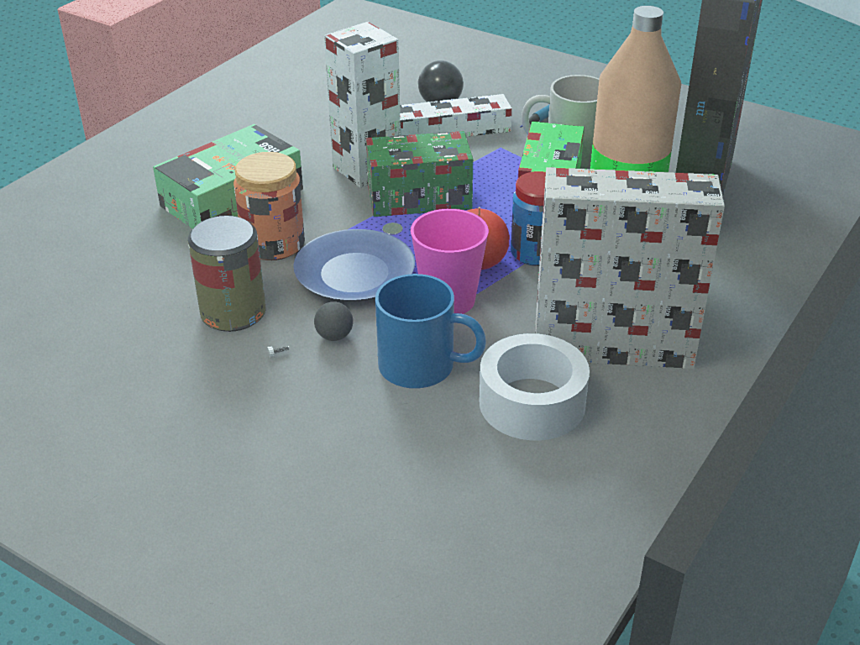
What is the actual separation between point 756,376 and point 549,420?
0.813 feet

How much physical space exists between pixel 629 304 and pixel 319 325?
331 millimetres

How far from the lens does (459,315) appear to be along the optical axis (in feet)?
3.777

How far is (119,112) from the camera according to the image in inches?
110.88

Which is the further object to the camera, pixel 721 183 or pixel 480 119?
pixel 480 119

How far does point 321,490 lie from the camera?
1.069 meters

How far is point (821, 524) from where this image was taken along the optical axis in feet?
3.687

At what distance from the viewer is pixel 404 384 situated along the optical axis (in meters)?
1.181

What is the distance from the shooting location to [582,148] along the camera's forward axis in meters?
1.483

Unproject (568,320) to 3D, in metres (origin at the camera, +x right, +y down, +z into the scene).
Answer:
(0.145, -0.002, 1.179)

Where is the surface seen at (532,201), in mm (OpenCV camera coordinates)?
(117, -138, 1294)

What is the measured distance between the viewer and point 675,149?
1.567 meters

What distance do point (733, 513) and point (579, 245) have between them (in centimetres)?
56.3

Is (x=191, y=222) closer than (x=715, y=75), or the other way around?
(x=715, y=75)

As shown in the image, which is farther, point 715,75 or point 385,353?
point 715,75

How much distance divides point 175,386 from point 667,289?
519mm

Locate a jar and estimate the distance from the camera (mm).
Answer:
[270,202], 1306 mm

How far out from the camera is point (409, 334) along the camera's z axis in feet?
3.731
